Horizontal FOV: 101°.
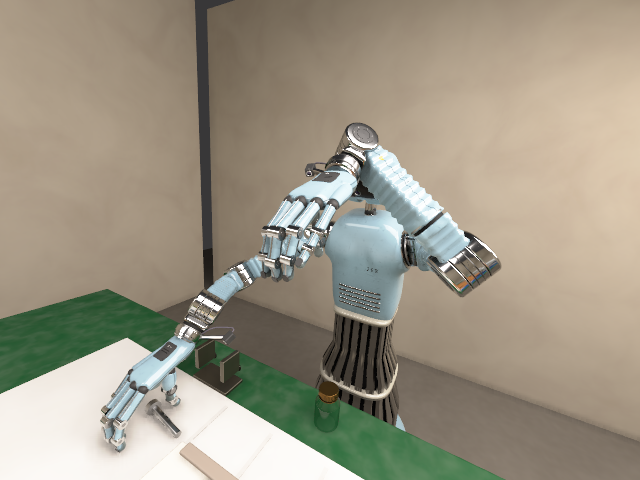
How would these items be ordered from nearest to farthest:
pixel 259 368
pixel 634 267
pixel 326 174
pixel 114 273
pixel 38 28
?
pixel 326 174, pixel 259 368, pixel 634 267, pixel 38 28, pixel 114 273

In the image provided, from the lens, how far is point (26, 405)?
581mm

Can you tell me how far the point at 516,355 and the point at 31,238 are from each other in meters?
3.007

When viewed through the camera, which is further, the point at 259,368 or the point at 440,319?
the point at 440,319

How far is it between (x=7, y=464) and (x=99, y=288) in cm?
179.3

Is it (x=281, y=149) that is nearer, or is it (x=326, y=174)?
(x=326, y=174)

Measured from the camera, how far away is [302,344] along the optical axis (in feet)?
6.678

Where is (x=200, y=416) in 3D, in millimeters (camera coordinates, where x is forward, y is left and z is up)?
(585, 264, -391)

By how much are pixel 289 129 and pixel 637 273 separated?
7.358 ft

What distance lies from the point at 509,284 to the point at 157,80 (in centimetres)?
284.3

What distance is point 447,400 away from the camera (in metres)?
1.601

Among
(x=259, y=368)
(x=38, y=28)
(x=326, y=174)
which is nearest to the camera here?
(x=326, y=174)

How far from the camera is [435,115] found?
1.610 m

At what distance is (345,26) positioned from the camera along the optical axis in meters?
1.768

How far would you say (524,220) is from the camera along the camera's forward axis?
149.2cm

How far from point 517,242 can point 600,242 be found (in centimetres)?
34.6

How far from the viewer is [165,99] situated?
2.103m

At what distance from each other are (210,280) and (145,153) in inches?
61.14

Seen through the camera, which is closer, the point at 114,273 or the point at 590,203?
the point at 590,203

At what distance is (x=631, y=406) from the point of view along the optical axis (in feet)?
4.632

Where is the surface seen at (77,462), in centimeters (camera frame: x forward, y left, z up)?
(47.9, 43.9, -40.3)

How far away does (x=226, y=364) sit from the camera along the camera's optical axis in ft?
2.100

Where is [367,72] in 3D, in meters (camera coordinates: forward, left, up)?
(1.752, -0.315, 1.110)
